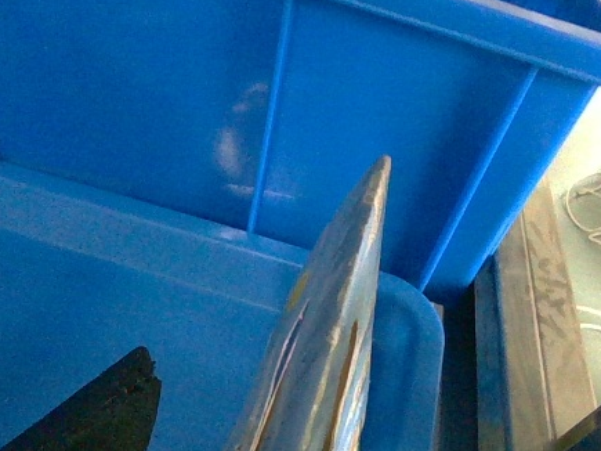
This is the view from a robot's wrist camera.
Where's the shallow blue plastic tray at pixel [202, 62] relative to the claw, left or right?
left
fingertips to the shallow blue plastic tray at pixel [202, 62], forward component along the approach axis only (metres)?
0.168 metres
